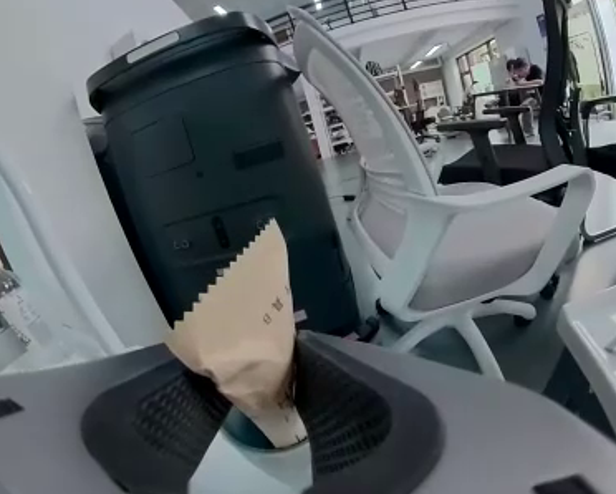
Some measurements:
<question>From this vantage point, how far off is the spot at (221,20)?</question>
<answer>Seen from the camera, the spot at (221,20) lies at a depth of 0.359 m.</answer>
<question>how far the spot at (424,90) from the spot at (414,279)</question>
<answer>The spot at (414,279) lies at a distance from the spot at (424,90) of about 5.948 m.</answer>
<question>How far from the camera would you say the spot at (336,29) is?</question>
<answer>The camera sees the spot at (336,29) at a depth of 3.548 m.</answer>
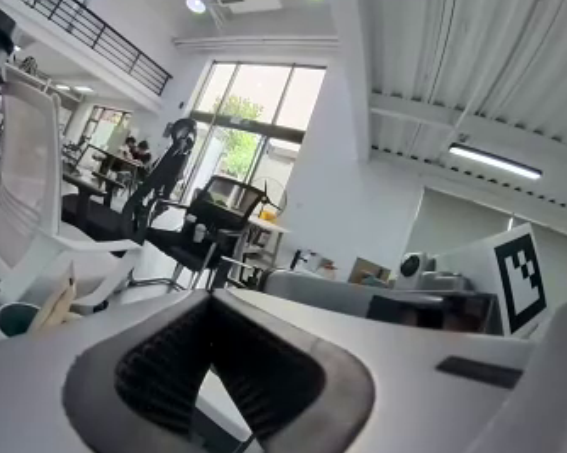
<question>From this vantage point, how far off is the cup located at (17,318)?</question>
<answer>Seen from the camera, the cup located at (17,318) lies at a depth of 0.217 m.</answer>
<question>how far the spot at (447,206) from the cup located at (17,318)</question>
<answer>The cup located at (17,318) lies at a distance from the spot at (447,206) of about 4.794 m.</answer>
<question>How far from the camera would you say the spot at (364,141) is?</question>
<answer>The camera sees the spot at (364,141) at a depth of 3.568 m.</answer>
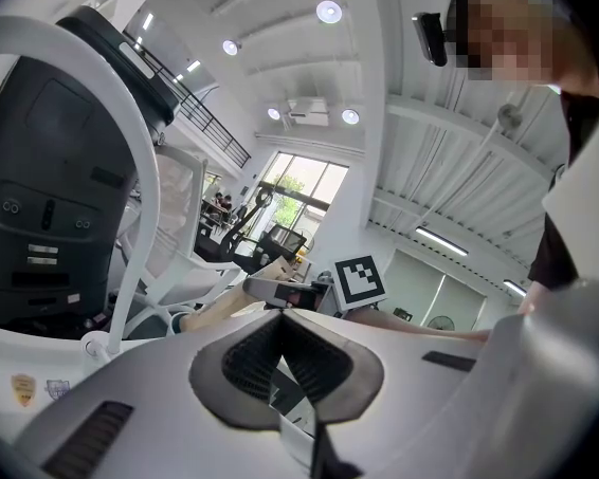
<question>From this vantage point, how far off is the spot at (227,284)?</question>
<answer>Seen from the camera, the spot at (227,284) lies at a depth of 0.715 m.</answer>
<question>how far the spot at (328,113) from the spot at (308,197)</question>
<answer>The spot at (308,197) lies at a distance from the spot at (328,113) of about 2.601 m.</answer>
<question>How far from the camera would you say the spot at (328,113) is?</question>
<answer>The camera sees the spot at (328,113) at a depth of 3.861 m.</answer>
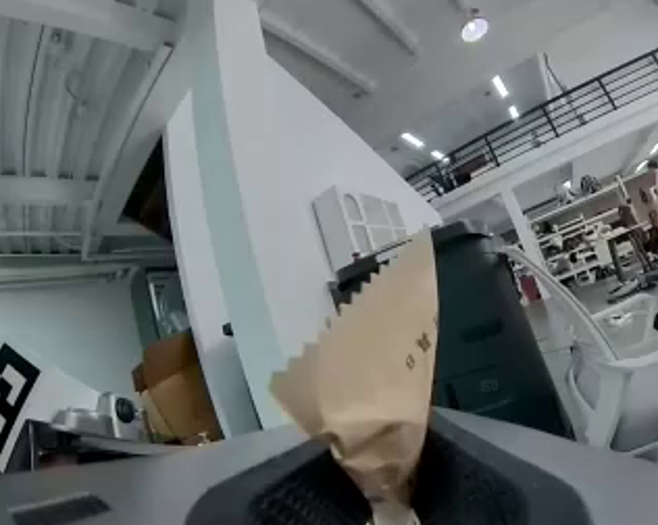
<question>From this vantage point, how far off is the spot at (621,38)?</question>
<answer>Seen from the camera, the spot at (621,38) lies at a depth of 2.967 m.</answer>
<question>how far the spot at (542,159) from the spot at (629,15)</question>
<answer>The spot at (629,15) lies at a distance from the spot at (542,159) of about 3.049 m.</answer>
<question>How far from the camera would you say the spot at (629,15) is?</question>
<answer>The camera sees the spot at (629,15) at a depth of 2.755 m.</answer>
